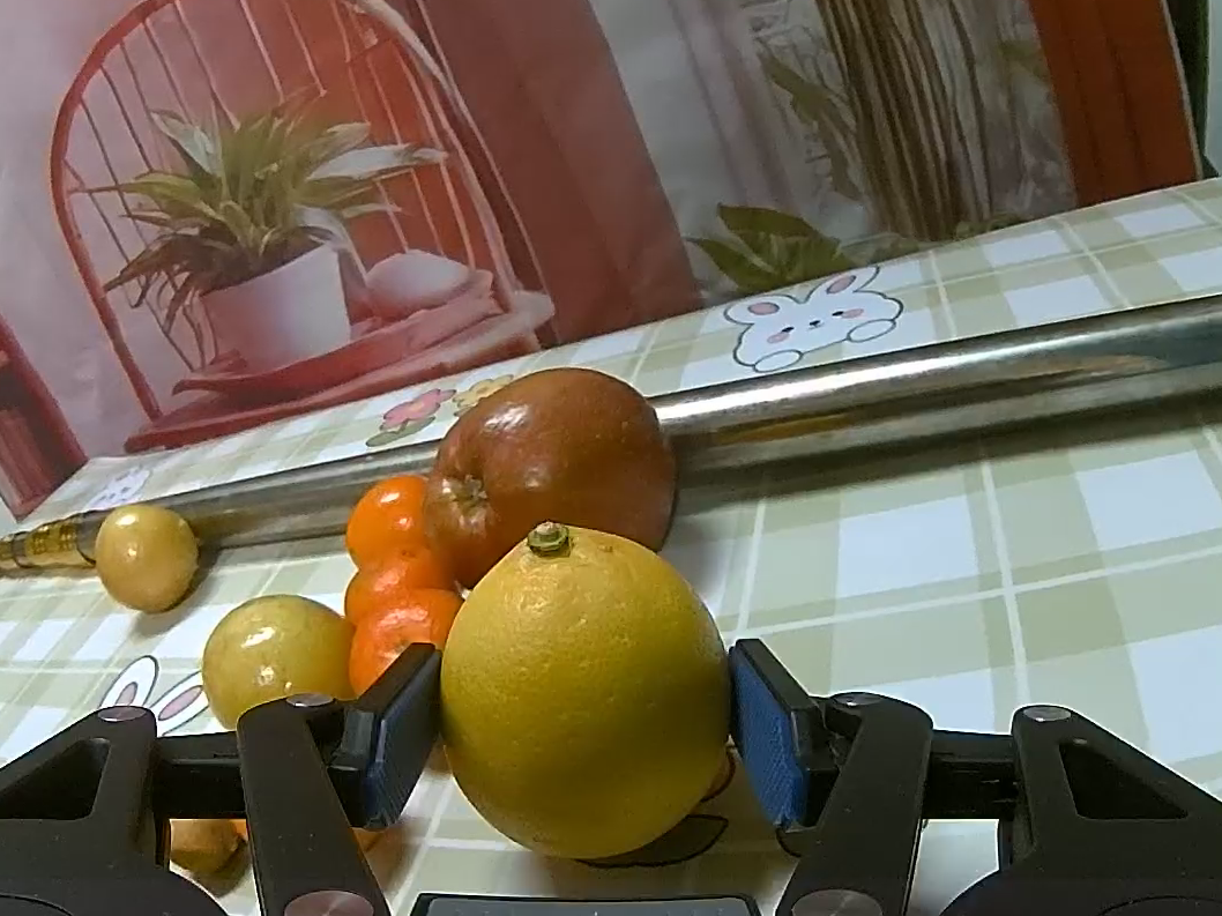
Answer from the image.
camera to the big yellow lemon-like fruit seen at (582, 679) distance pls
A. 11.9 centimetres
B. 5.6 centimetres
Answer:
A.
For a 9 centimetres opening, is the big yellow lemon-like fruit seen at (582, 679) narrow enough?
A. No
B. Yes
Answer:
B.
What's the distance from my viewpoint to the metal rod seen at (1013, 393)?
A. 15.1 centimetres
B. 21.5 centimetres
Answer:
B.
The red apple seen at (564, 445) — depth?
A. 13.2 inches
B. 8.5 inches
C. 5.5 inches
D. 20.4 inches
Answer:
B.
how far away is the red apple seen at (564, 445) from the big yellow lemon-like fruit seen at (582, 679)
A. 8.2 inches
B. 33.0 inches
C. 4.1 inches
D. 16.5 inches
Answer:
C.
